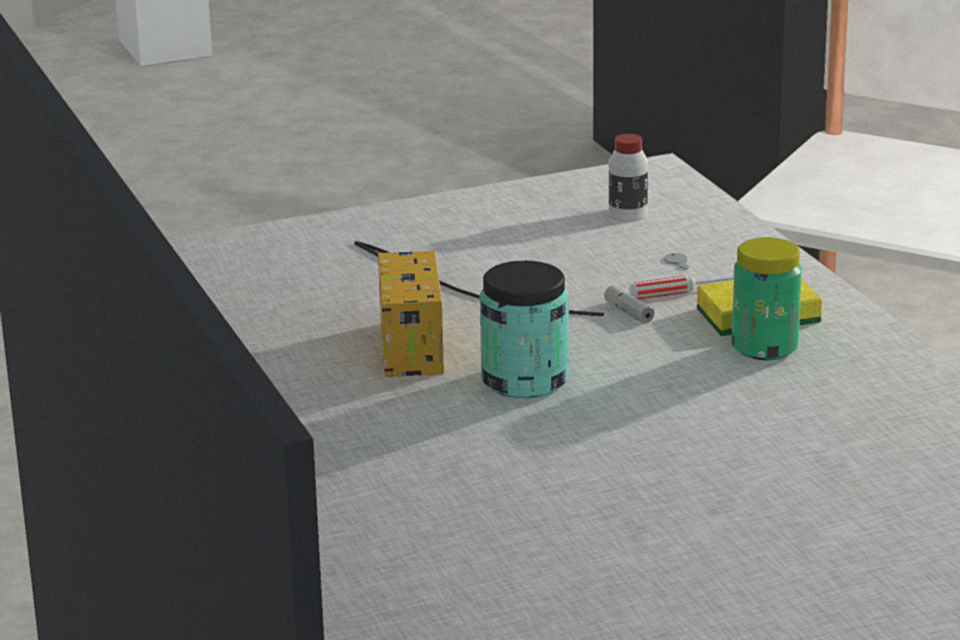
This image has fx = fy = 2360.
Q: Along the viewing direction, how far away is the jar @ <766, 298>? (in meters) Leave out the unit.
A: 2.30
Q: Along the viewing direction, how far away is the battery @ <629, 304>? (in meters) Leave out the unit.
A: 2.42
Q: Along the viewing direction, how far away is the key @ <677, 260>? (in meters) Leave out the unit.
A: 2.55
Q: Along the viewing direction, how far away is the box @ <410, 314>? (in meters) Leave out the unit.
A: 2.28
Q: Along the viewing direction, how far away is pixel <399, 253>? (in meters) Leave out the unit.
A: 2.39
